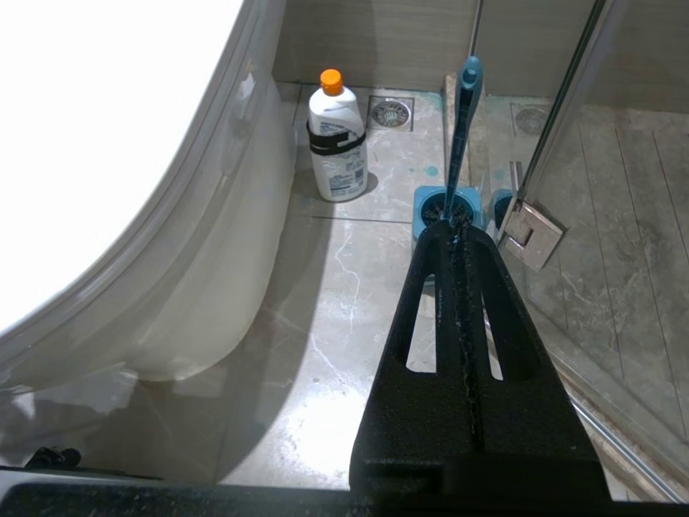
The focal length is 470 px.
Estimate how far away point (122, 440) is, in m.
0.58
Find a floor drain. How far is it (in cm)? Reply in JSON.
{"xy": [392, 113], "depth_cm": 87.8}
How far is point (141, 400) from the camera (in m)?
0.61
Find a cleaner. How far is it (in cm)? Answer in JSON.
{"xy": [334, 120], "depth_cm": 65.6}
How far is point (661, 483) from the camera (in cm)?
50.2
